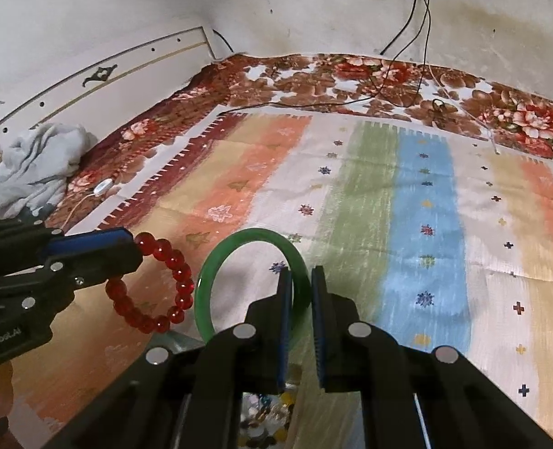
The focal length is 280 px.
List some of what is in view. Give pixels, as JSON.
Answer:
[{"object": "green bangle", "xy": [230, 261]}]

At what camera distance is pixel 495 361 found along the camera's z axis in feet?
0.705

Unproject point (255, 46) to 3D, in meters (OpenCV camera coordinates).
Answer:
(-0.113, -0.794, 1.076)

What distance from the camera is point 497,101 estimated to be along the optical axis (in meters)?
0.623

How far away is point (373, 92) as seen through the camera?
0.766 m

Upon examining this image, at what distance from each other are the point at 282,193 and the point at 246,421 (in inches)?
13.89

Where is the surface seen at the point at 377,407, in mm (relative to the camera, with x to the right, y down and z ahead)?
(20, 40, 48)

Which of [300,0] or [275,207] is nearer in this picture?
[275,207]

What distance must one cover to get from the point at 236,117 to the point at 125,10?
690 millimetres

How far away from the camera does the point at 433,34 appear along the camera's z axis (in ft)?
2.328

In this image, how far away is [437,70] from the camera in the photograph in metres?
0.755

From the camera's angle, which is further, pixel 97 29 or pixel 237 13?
pixel 237 13

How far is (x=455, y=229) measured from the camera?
367 mm

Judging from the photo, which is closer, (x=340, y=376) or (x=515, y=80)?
(x=340, y=376)

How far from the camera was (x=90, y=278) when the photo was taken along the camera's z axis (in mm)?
114

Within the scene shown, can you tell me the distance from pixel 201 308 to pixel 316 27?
44.96 inches

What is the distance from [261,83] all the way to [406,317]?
0.859 m

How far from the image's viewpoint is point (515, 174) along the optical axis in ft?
1.469
